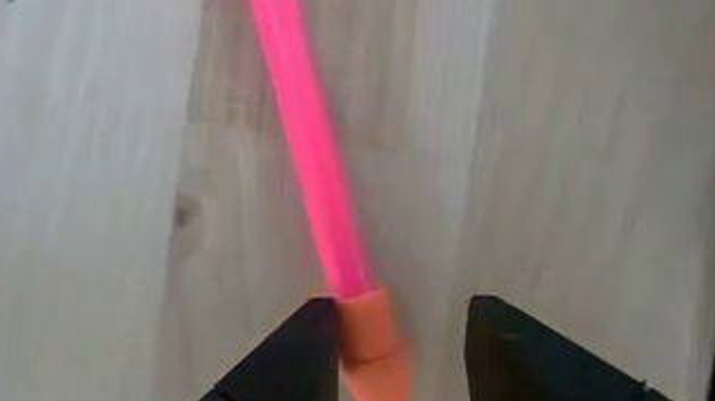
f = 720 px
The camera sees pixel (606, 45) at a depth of 126 mm.
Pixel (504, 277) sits 125 mm from the camera.
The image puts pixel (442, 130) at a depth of 123 mm.
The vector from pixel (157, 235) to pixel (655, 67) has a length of 90 mm.
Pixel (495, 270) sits 124 mm from the camera.
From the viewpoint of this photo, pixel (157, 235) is 118 mm away.
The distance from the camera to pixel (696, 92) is 128 mm.
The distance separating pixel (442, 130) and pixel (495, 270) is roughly 26 mm.
